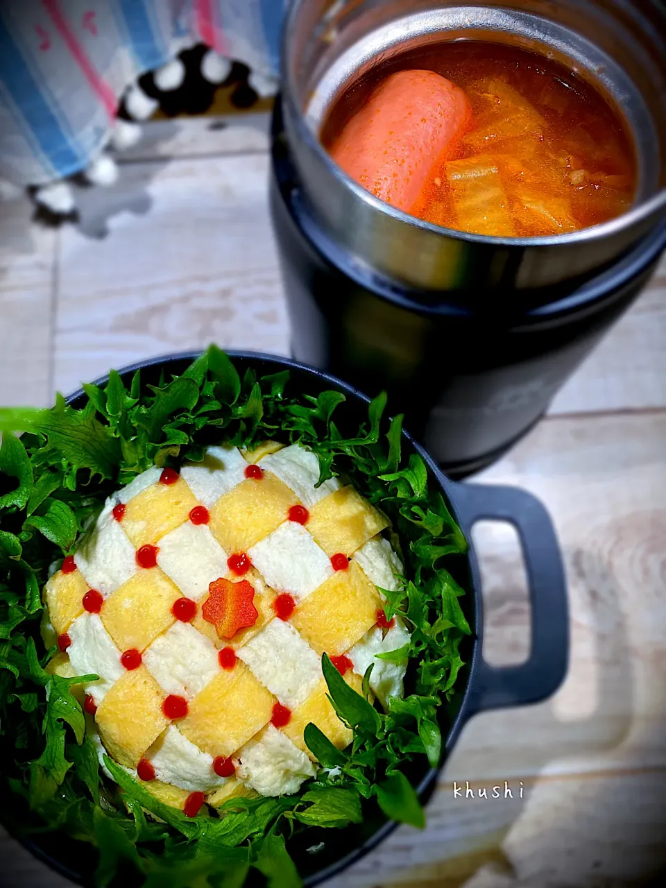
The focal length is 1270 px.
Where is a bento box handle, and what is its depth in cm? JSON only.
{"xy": [540, 599], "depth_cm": 38.0}
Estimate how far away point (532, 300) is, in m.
0.301
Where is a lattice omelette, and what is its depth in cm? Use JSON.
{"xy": [225, 621], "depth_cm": 30.5}
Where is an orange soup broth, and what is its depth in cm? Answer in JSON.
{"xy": [516, 144], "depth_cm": 31.4}
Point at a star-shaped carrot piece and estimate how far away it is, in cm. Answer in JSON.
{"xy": [230, 606], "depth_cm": 30.6}
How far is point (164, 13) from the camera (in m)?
0.434
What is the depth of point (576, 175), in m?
0.310
